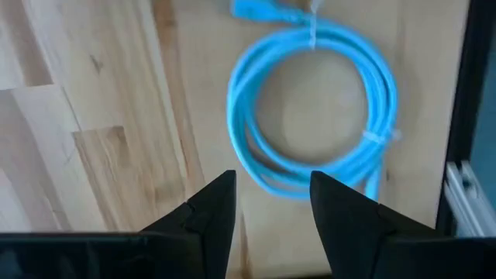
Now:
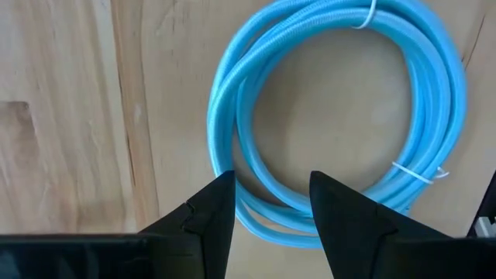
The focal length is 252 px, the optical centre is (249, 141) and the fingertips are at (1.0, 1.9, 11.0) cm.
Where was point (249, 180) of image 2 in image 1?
[261, 156]
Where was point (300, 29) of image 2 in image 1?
[272, 58]
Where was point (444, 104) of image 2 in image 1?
[381, 93]
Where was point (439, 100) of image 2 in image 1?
[377, 90]
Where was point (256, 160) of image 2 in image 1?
[263, 142]
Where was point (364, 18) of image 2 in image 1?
[311, 46]
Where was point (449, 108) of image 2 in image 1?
[385, 95]
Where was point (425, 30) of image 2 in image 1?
[353, 46]
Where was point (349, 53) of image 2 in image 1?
[312, 64]
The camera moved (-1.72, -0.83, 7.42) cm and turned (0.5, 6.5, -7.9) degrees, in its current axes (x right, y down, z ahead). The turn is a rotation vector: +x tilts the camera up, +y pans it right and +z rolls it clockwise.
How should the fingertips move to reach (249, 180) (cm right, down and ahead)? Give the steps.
Match in image 1: (261, 156)
Lens distortion: small
With the camera's turn undone = (261, 156) rotated by (-0.5, -6.5, 7.9) degrees = (230, 158)
Shift in y = 158 − 180 = -22 px
Pixels from centre = 158 − 141 = 17 px
Depth = (focal length × move down − pixels from centre × move ahead) / shift = (252 × (-0.83) − 17 × 7.42) / (-22) = (-209.16 − 126.14) / (-22) = -335.3 / (-22) = 15.2 cm
Right of the camera = (x − centre x) × depth / focal length = (249 − 249) × 15.2 / 252 = 0.0 cm
Down from the camera = (y − centre y) × depth / focal length = (180 − 141) × 15.2 / 252 = 2.4 cm
From the fingertips = (right, down, depth) − fingertips = (0.0, 2.4, 15.2) − (1.0, 1.9, 11.0) = (-1.0, 0.5, 4.2) cm
If I closed now, would that point be between the fingertips? no
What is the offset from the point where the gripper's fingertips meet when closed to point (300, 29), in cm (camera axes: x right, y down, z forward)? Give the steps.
Match in image 1: (272, 58)
Lens distortion: small
With the camera's turn undone = (272, 58) rotated by (-0.5, -6.5, 7.9) degrees = (254, 63)
Shift in x = 254 − 300 = -46 px
Pixels from centre = 254 − 249 = 5 px
Depth = (focal length × move right − pixels from centre × move ahead) / shift = (252 × (-1.72) − 5 × 7.42) / (-46) = (-433.44 − 37.1) / (-46) = -470.54 / (-46) = 10.2 cm
Right of the camera = (x − centre x) × depth / focal length = (300 − 249) × 10.2 / 252 = 2.1 cm
Down from the camera = (y − centre y) × depth / focal length = (29 − 141) × 10.2 / 252 = -4.5 cm
From the fingertips = (right, down, depth) − fingertips = (2.1, -4.5, 10.2) − (1.0, 1.9, 11.0) = (1.1, -6.4, -0.8) cm
If I closed now, would that point be between the fingertips? no
